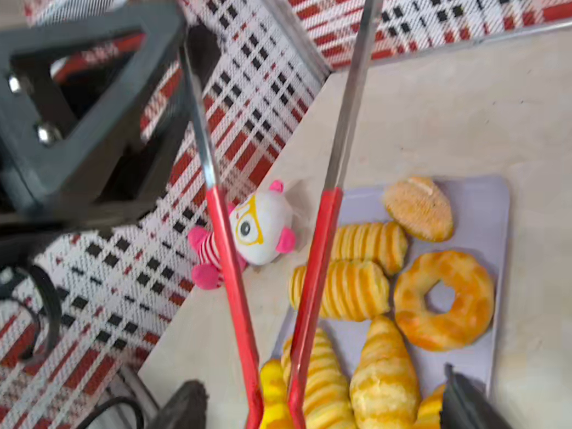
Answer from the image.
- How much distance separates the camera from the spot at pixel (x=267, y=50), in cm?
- I'd estimate 83.1 centimeters.
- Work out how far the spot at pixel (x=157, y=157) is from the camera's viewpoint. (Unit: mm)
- Maybe 178 millimeters.
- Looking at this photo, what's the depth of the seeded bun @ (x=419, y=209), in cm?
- Approximately 41.5 centimeters.
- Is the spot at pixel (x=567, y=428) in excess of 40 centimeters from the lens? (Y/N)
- N
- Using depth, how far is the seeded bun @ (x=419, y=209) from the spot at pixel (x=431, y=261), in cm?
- approx 6.0 centimeters
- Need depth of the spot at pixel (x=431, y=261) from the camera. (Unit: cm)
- About 39.1 centimeters from the camera.
